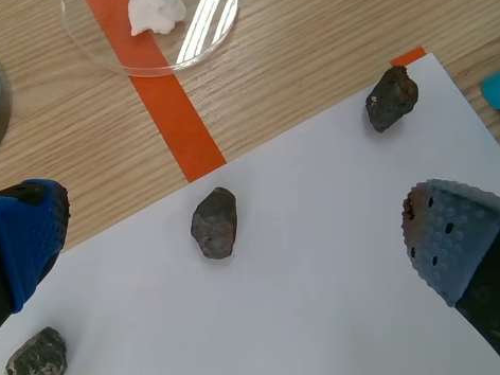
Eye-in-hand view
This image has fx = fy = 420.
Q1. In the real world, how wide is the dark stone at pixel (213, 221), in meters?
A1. 0.018 m

